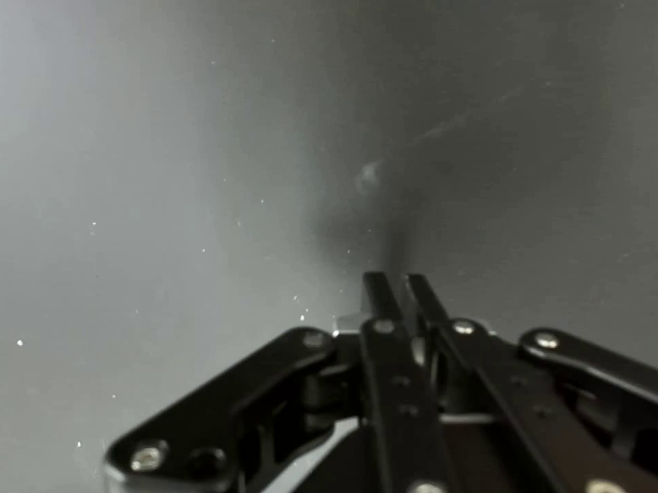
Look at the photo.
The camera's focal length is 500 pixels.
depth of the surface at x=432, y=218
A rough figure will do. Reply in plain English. The surface at x=432, y=218 appears at a camera distance of 23 centimeters.
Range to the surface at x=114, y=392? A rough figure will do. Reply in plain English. In camera coordinates, the surface at x=114, y=392 has a depth of 25 centimeters.
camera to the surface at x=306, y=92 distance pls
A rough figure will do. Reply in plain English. The range from the camera to the surface at x=306, y=92 is 22 centimeters.
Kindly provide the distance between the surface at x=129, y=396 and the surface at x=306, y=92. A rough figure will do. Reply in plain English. The surface at x=129, y=396 and the surface at x=306, y=92 are 17 centimeters apart.
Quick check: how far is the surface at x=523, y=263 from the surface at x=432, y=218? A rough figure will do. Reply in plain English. The estimated distance from the surface at x=432, y=218 to the surface at x=523, y=263 is 5 centimeters.
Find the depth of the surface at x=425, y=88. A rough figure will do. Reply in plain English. The surface at x=425, y=88 appears at a camera distance of 22 centimeters.
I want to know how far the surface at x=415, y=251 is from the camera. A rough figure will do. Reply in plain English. The surface at x=415, y=251 has a depth from the camera of 23 centimeters.
